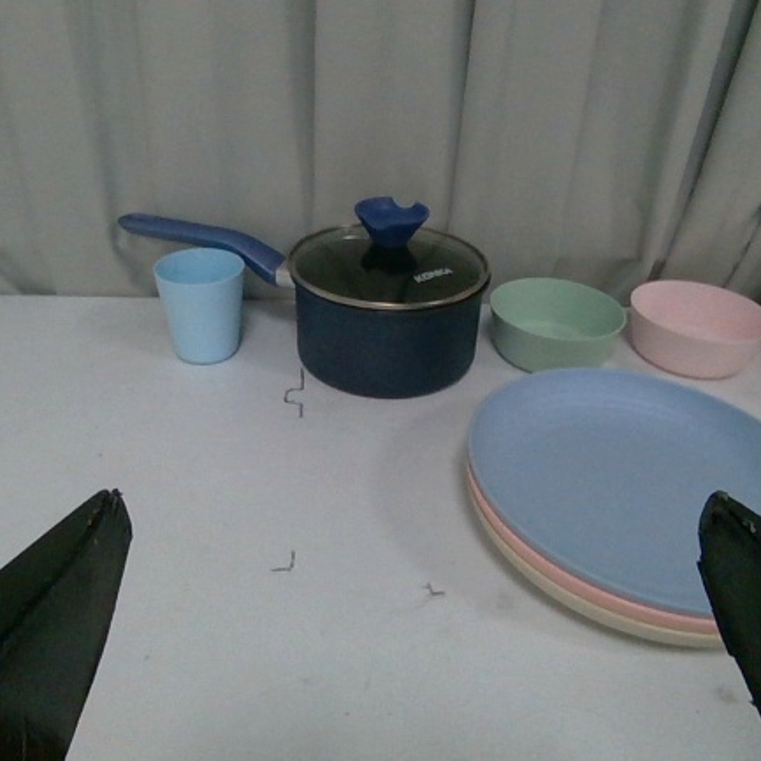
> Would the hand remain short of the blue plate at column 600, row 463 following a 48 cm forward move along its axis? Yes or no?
no
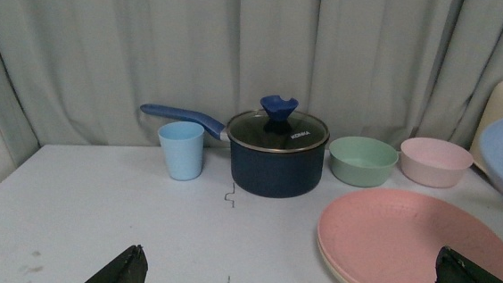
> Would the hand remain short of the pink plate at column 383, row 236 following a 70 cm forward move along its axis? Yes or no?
no
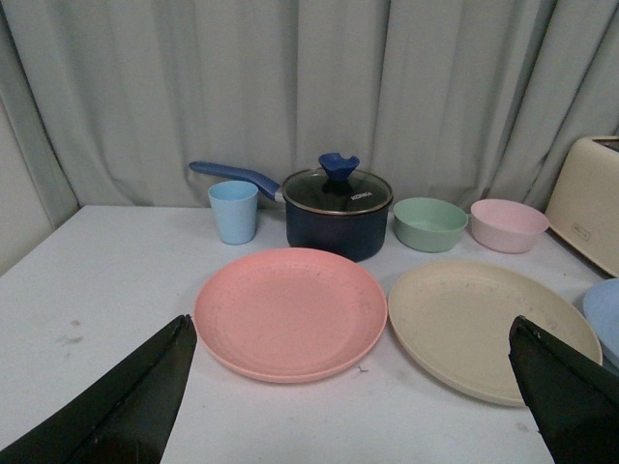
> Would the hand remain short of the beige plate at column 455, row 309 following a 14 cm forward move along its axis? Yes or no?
yes
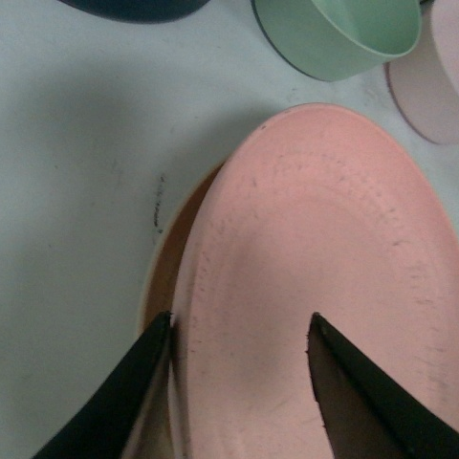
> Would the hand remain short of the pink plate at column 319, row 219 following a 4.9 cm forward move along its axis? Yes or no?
yes
